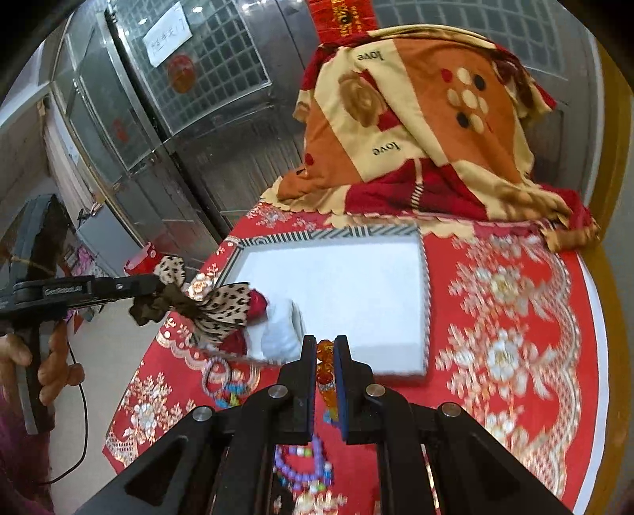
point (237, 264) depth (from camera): 45 cm
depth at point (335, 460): 21 cm
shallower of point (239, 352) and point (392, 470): point (392, 470)
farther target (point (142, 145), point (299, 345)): point (142, 145)
